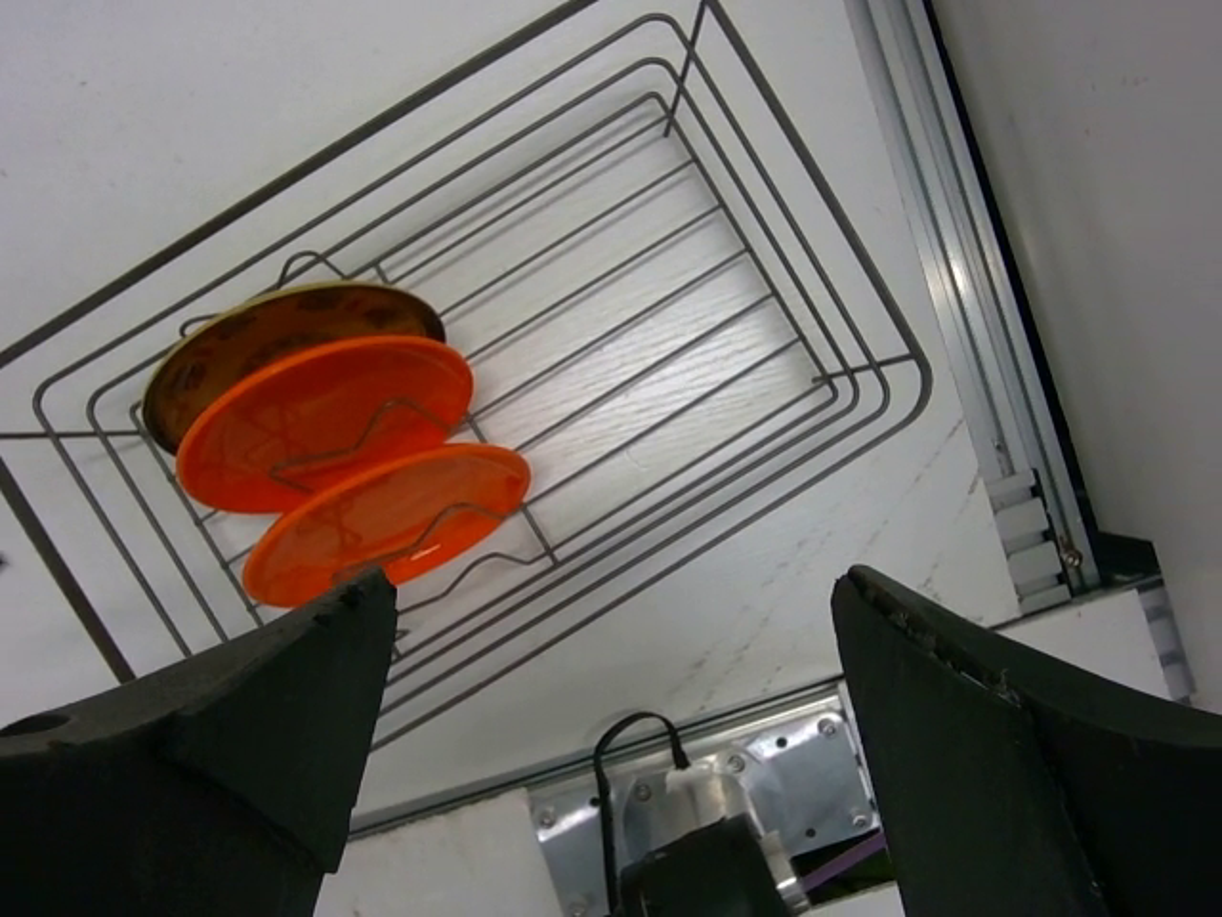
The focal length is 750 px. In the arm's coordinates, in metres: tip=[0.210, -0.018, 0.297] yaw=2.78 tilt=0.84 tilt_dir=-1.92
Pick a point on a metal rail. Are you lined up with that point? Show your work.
Metal rail: at (965, 287)
Spot straight below the gripper: (622, 500)
Error right in the picture ≈ 0.217 m
Error up in the picture ≈ 0.130 m
Picture right, in the arm's axes = (cos(yaw), sin(yaw)) = (cos(2.78), sin(2.78)) = (-0.935, 0.354)
Picture up, in the arm's axes = (-sin(yaw), cos(yaw)) = (-0.354, -0.935)
Move = error right * picture right + error up * picture up = 0.217 * (-0.935, 0.354) + 0.130 * (-0.354, -0.935) = (-0.249, -0.045) m
Goal = tip + move = (0.210, -0.018) + (-0.249, -0.045) = (-0.039, -0.063) m
Distance to move = sqrt((-0.249)^2 + (-0.045)^2) = 0.253 m
Lined up (within 0.02 m)? 0.253 >= 0.02, so no
